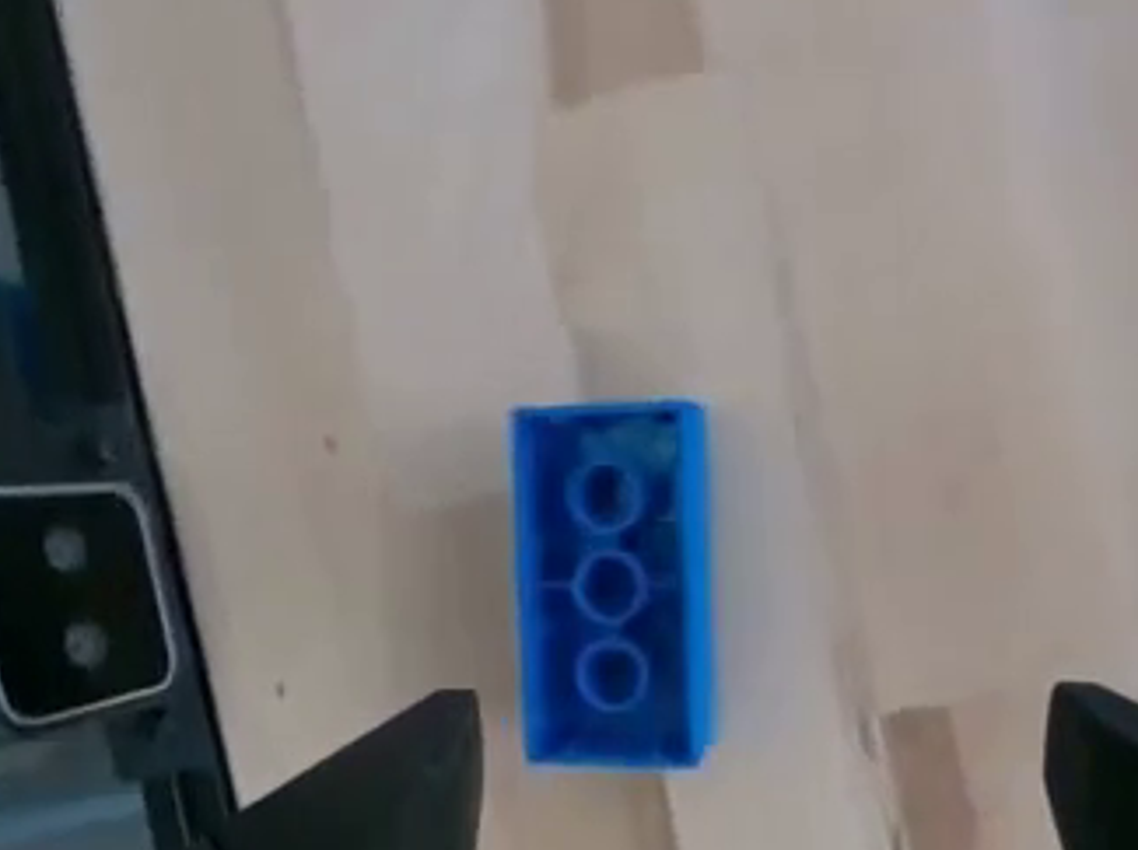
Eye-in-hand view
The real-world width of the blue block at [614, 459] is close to 3 cm.
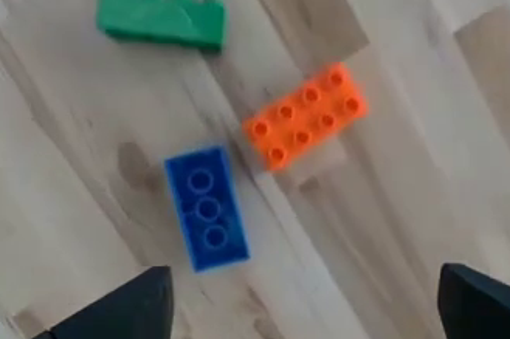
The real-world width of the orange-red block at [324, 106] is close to 3 cm.
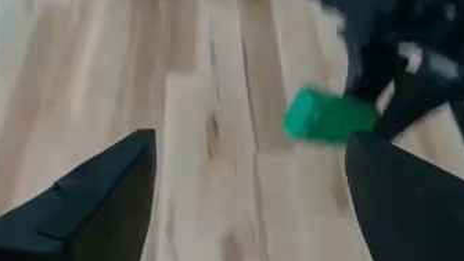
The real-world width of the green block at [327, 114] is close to 3 cm.
